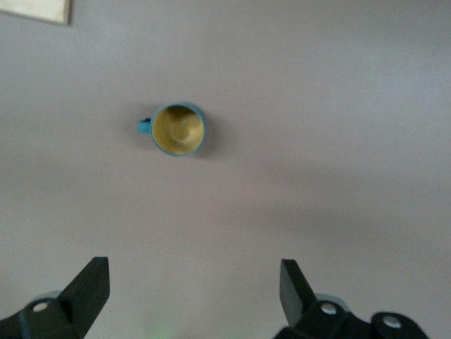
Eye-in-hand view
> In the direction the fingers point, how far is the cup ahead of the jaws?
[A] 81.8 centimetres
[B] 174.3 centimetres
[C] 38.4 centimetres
C
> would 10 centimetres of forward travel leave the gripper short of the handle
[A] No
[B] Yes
B
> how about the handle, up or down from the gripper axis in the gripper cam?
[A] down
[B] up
B
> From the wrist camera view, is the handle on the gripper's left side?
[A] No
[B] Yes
B
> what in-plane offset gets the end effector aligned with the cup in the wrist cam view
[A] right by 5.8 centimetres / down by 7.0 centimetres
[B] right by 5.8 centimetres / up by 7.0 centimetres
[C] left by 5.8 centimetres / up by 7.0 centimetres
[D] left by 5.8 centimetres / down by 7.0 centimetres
C
